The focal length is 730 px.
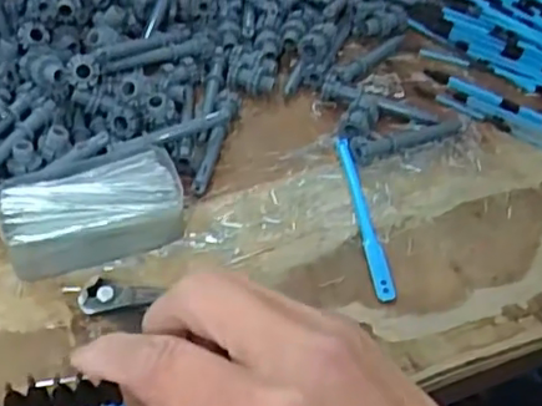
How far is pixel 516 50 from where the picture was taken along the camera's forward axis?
2.071 feet

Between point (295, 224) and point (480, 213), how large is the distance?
138 millimetres

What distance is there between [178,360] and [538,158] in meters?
0.441

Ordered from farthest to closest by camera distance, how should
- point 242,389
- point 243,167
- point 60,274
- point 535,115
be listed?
1. point 535,115
2. point 243,167
3. point 60,274
4. point 242,389

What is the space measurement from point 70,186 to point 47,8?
0.165m

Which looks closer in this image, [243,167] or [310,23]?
[243,167]

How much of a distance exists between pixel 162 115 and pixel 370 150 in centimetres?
16.0

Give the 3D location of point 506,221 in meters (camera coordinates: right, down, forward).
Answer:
(0.172, 0.013, 0.540)

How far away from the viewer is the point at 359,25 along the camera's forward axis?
67.3cm

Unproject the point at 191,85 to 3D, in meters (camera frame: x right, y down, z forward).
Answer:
(-0.066, -0.097, 0.604)

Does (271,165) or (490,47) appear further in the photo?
(490,47)

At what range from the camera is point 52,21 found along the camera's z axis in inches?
22.81

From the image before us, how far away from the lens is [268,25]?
2.133ft

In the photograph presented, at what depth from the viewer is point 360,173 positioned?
55.5 cm

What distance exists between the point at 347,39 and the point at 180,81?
0.172 metres

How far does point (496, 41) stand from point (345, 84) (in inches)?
5.60

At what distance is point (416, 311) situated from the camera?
0.479 metres

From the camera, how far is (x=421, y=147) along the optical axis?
1.916 ft

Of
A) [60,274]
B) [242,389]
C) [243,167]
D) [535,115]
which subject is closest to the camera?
[242,389]

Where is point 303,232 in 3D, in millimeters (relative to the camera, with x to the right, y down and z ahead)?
(23, 21, 518)

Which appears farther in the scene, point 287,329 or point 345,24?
point 345,24

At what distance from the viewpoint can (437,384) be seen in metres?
0.455

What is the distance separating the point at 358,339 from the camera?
0.250 meters
